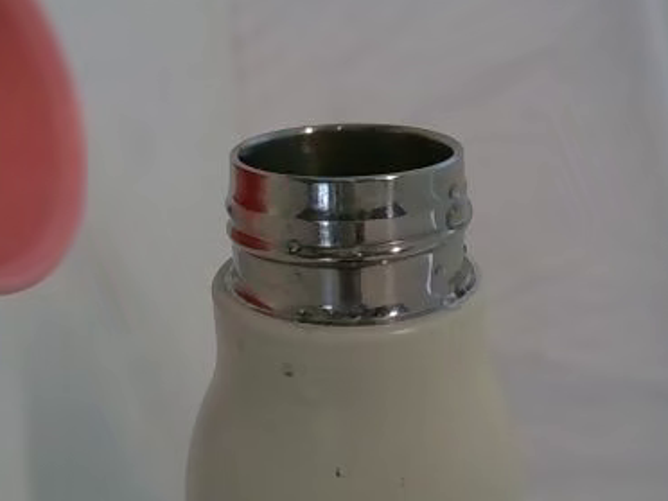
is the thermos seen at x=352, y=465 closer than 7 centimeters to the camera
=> no
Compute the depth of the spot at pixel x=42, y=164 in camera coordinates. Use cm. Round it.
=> 15 centimeters
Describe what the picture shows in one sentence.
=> An open cream-coloured bottle with a shiny metal neck stands in front of a pale background, with a blurry reddish-pink object at the left edge.
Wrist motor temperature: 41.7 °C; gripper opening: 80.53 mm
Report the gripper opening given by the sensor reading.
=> The gripper opening reads 80.53 mm.
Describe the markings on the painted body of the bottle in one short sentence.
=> It is mostly plain, with a few small dark specks.
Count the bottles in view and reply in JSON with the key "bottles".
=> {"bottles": 1}
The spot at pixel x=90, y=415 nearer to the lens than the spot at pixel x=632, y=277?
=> yes
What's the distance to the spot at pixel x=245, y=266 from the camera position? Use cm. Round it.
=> 12 centimeters
